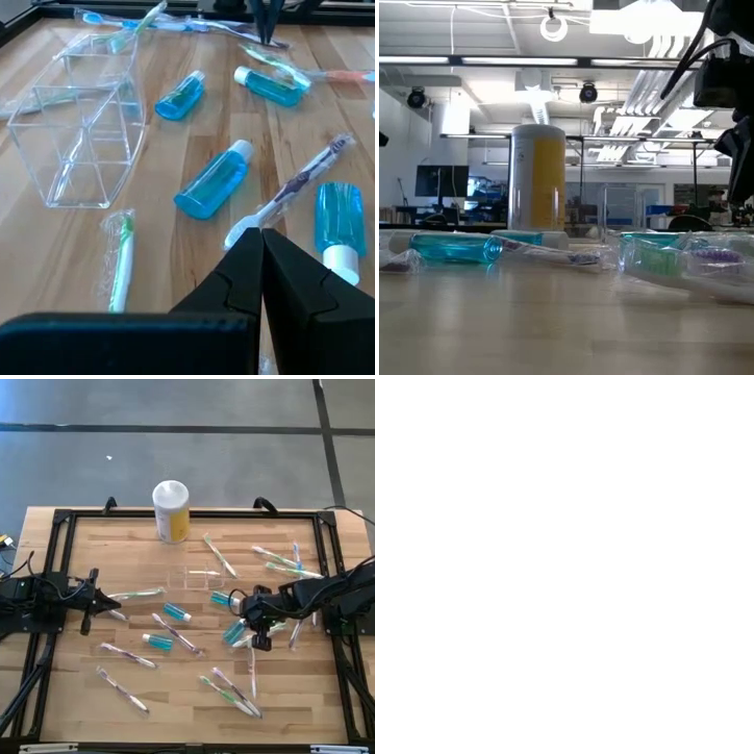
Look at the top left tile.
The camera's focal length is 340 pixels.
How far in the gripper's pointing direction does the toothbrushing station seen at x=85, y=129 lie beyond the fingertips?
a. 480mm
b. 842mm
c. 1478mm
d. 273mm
d
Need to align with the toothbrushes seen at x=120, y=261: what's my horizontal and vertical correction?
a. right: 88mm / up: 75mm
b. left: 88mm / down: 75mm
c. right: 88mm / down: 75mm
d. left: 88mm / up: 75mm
b
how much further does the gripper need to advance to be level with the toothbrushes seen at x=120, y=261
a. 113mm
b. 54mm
a
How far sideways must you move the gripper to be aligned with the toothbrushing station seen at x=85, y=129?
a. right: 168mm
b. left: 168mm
b
